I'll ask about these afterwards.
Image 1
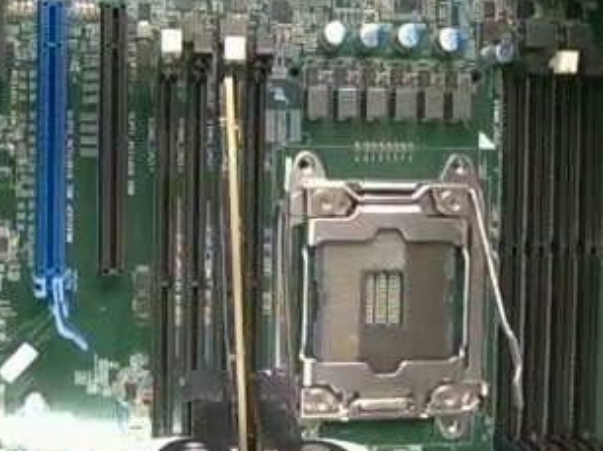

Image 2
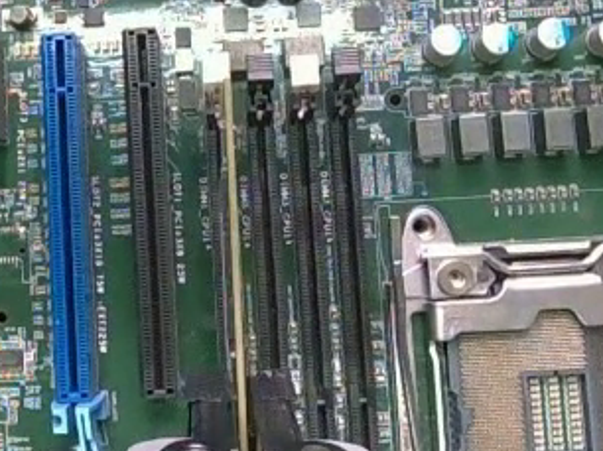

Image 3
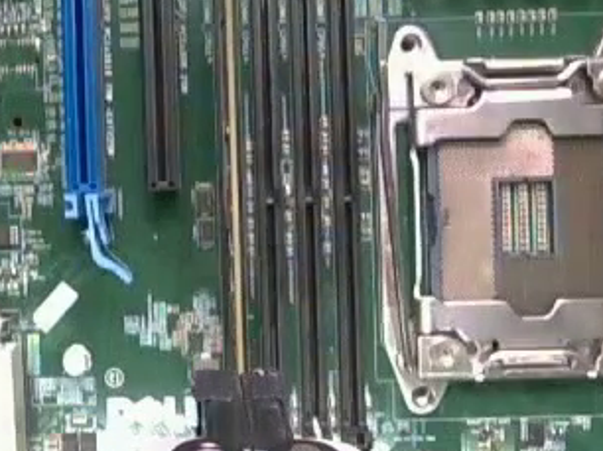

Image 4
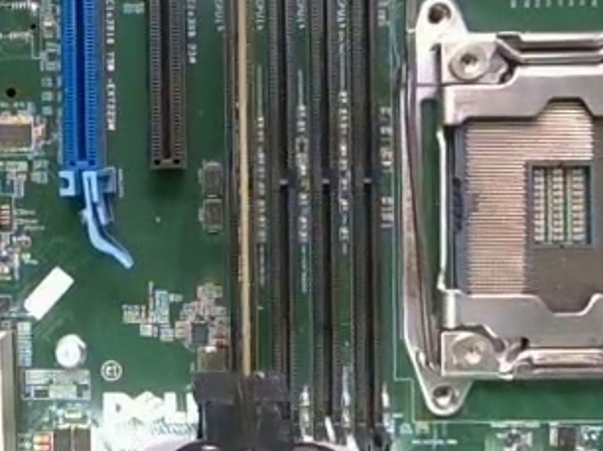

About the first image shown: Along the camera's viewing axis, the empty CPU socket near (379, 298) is twenty-eight centimetres out.
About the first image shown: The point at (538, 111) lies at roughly twenty-nine centimetres from the camera.
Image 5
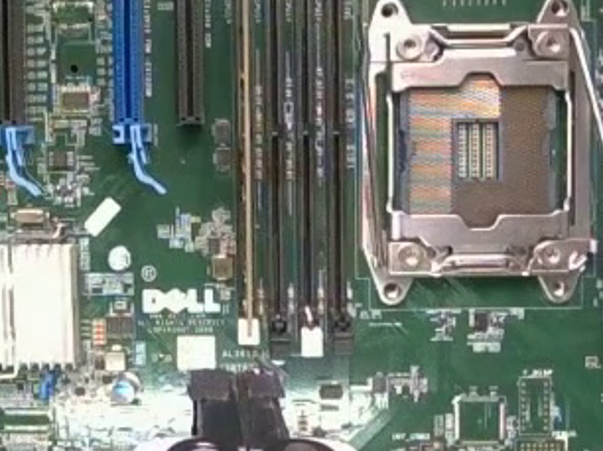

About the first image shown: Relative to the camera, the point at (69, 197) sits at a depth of twenty-six centimetres.
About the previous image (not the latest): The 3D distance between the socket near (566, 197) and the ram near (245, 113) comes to eight centimetres.
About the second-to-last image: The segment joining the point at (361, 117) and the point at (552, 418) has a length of nine centimetres.
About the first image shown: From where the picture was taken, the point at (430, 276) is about twenty-nine centimetres away.
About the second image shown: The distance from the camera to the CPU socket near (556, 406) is twenty centimetres.
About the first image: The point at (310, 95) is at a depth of twenty-seven centimetres.
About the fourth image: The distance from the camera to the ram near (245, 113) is nineteen centimetres.
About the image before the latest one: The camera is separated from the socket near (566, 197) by twenty centimetres.
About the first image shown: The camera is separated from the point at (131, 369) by twenty-seven centimetres.
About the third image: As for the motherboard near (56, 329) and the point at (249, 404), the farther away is the motherboard near (56, 329).
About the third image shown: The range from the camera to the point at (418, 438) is twenty-two centimetres.
